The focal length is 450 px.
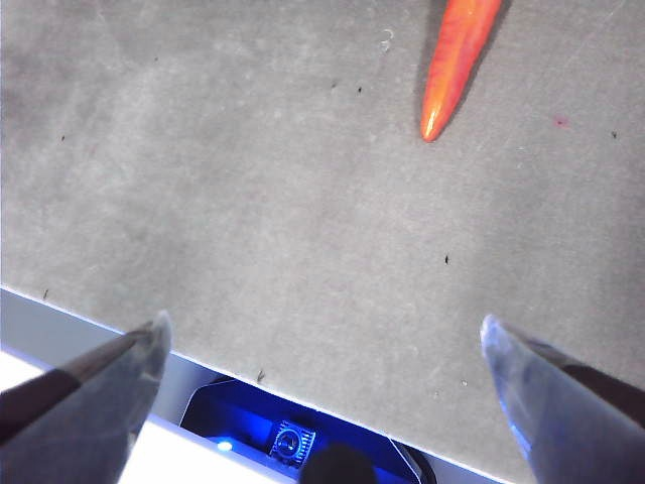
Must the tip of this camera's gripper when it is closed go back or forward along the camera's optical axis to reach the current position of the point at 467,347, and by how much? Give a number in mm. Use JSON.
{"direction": "forward", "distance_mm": 179}

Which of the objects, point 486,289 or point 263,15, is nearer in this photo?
point 486,289

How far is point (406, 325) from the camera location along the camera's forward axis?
326 mm

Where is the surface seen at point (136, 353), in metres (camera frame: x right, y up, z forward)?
(-0.046, -0.027, 0.107)

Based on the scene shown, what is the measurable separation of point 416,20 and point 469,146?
12.8 centimetres

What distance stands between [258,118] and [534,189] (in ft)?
0.77

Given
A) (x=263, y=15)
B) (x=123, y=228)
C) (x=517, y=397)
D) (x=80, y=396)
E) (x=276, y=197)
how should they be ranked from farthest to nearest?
(x=263, y=15), (x=123, y=228), (x=276, y=197), (x=517, y=397), (x=80, y=396)

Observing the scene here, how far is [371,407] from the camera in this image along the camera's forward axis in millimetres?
316

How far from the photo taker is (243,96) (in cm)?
41.3

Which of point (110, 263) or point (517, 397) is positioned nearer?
point (517, 397)

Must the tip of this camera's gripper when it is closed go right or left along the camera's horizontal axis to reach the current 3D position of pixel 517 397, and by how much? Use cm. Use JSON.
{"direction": "right", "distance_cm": 4.7}

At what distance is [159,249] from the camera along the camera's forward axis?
0.39 metres

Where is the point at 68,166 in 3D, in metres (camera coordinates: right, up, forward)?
(-0.252, 0.071, 0.438)

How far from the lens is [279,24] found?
426 millimetres

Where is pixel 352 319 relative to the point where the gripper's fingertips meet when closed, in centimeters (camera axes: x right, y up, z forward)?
(1.6, -3.2, 20.3)

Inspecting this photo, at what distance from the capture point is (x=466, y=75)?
352 mm

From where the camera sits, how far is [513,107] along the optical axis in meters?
0.35

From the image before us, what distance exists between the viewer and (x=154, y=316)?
0.37 m

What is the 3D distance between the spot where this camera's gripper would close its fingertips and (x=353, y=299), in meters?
0.21

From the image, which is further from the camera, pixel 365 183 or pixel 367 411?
pixel 365 183

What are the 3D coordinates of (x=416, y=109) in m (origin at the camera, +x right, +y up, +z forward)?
(0.070, 0.107, 0.370)

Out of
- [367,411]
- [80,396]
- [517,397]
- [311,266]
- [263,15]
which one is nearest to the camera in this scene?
[80,396]

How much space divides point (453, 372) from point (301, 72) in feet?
0.92

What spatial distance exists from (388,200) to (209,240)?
0.502 feet

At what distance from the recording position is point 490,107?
1.166 feet

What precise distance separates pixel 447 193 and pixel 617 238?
0.12 m

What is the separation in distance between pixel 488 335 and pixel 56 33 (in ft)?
1.83
